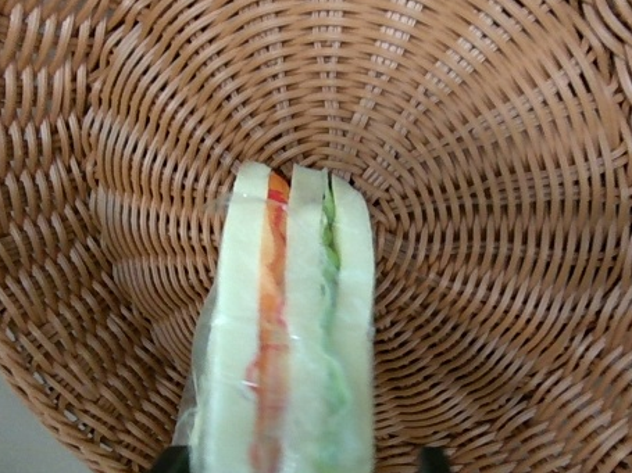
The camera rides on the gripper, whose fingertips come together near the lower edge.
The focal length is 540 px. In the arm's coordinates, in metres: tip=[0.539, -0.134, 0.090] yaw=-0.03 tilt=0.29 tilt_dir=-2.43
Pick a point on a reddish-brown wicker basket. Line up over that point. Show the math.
Reddish-brown wicker basket: pixel (567, 230)
Going straight down, the gripper lands at: (308, 466)
Error right in the image ≈ 0.078 m
Error up in the image ≈ 0.058 m
Image right, in the arm's axes = (cos(yaw), sin(yaw)) = (cos(-0.03), sin(-0.03)) = (1.000, -0.030)
Image up, in the arm's axes = (-sin(yaw), cos(yaw)) = (0.030, 1.000)
Move = error right × image right + error up × image up = 0.078 × (1.000, -0.030) + 0.058 × (0.030, 1.000) = (0.080, 0.056) m
New position = tip + move = (0.539, -0.134) + (0.080, 0.056) = (0.619, -0.078) m
Distance to move = √(0.080² + 0.056²) = 0.098 m
Lined up before moving (within 0.02 m)? 0.098 ≥ 0.02, so no
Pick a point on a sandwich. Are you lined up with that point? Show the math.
Sandwich: pixel (297, 372)
Going straight down, the gripper lands at: (308, 466)
Error right in the image ≈ -0.005 m
Error up in the image ≈ 0.028 m
Image right, in the arm's axes = (cos(yaw), sin(yaw)) = (cos(-0.03), sin(-0.03)) = (1.000, -0.030)
Image up, in the arm's axes = (-sin(yaw), cos(yaw)) = (0.030, 1.000)
Move = error right × image right + error up × image up = -0.005 × (1.000, -0.030) + 0.028 × (0.030, 1.000) = (-0.004, 0.028) m
New position = tip + move = (0.539, -0.134) + (-0.004, 0.028) = (0.535, -0.106) m
Distance to move = √((-0.004)² + 0.028²) = 0.028 m
Lined up (within 0.02 m)? 0.028 ≥ 0.02, so no
